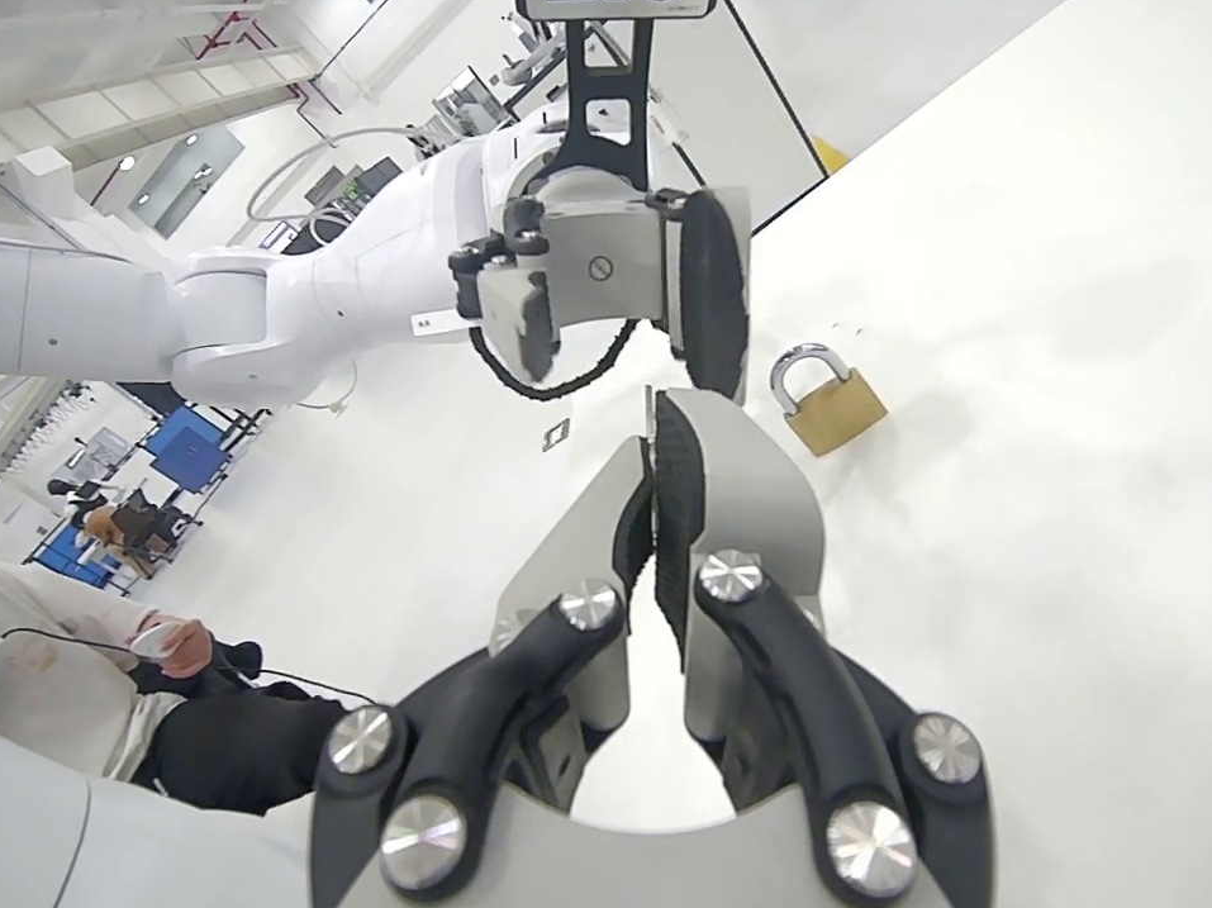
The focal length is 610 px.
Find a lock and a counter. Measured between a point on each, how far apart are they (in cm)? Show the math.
Lock: at (831, 405), depth ~ 31.1 cm
Counter: at (1139, 298), depth ~ 25.7 cm
Offset in the image plane ~ 12.6 cm
Depth offset = 31.1 - 25.7 = 5.4 cm
Distance = sqrt(offset in the image plane**2 + depth offset**2) = sqrt(12.6**2 + 5.4**2) = 13.7 cm
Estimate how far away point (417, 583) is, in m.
2.298
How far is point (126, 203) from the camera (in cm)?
509.0
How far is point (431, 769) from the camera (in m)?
0.064
